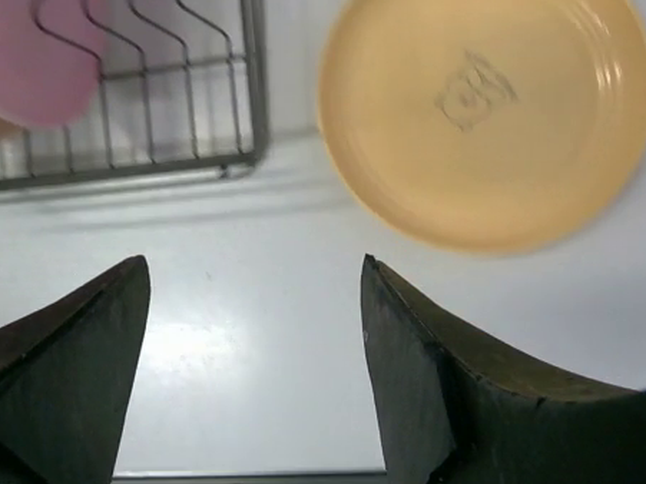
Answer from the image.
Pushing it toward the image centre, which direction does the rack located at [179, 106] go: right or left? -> Right.
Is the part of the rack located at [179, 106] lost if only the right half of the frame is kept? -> Yes.
